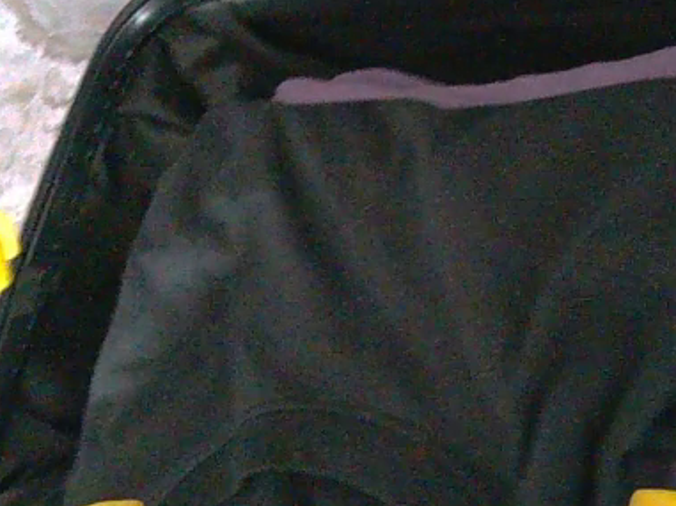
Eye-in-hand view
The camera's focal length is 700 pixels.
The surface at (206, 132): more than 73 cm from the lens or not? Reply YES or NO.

NO.

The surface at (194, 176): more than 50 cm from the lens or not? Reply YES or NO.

NO.

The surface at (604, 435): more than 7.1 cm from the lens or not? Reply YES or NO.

YES.

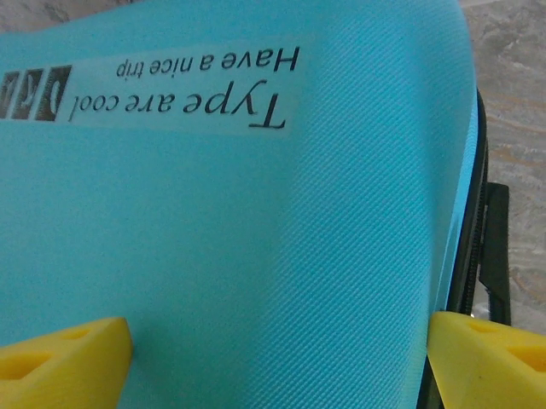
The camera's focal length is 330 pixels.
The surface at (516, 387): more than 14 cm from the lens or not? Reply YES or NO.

NO.

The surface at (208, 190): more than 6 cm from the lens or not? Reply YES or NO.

YES.

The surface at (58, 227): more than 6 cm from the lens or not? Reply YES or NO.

YES.

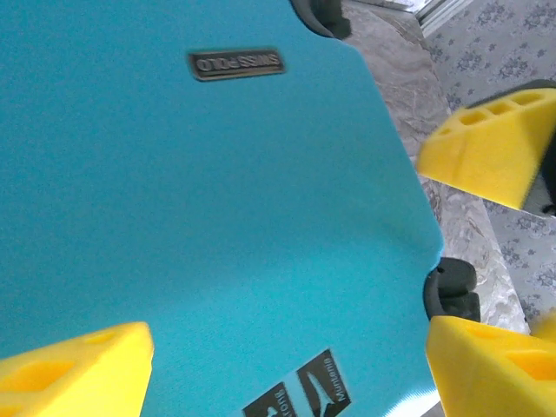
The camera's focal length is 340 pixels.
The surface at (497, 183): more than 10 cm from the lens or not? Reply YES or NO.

YES.

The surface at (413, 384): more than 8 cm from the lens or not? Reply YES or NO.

YES.

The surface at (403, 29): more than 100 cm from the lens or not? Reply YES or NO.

NO.

